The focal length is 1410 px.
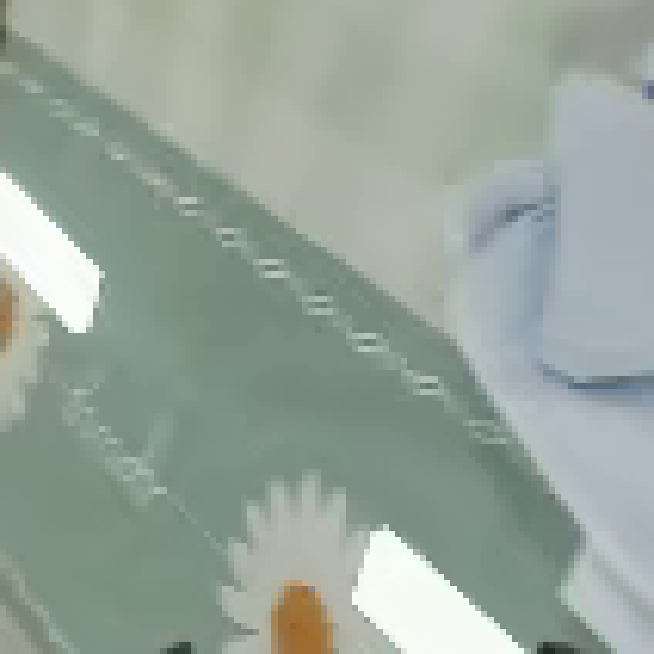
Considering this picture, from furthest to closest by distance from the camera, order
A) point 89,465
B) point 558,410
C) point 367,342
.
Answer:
point 89,465 → point 367,342 → point 558,410

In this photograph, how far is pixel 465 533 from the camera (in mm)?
462

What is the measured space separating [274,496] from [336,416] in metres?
0.05

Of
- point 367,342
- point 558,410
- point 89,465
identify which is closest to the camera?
point 558,410

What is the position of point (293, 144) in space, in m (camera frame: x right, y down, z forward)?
(-0.013, -0.069, 0.544)

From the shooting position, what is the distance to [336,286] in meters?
0.52

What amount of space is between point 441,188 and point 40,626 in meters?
0.38

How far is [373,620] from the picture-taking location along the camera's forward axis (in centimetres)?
50.0

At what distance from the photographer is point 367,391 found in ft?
1.66

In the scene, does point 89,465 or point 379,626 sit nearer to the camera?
point 379,626

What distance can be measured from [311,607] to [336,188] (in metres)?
0.16

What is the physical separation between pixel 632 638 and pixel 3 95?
1.686 feet

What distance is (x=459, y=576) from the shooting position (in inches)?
18.24

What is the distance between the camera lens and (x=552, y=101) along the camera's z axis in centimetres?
42.9

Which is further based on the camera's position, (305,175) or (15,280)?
(15,280)

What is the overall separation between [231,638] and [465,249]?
23.3 cm

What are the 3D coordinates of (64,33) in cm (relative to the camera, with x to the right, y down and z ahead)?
(-12.9, -14.4, 71.0)

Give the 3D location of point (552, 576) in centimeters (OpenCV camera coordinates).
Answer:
(6.9, 7.7, 42.9)

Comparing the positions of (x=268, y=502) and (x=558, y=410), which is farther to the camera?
(x=268, y=502)

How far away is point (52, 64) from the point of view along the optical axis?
0.72 meters

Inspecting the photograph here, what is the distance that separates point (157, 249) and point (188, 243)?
2.7cm

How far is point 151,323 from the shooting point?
25.00 inches

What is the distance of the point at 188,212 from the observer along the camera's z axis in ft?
2.00
